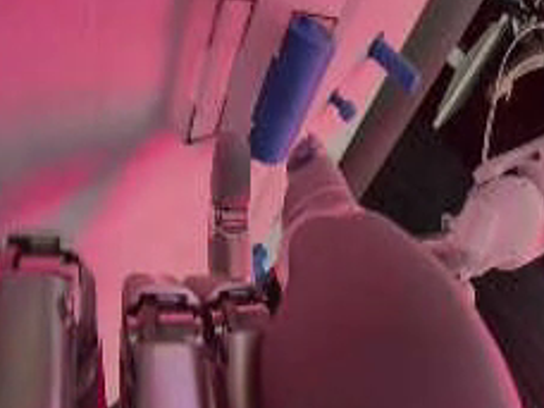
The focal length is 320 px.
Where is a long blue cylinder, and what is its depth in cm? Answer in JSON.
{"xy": [292, 82], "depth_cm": 13.8}
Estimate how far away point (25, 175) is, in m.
0.088
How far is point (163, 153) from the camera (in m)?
0.141
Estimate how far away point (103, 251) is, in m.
0.146
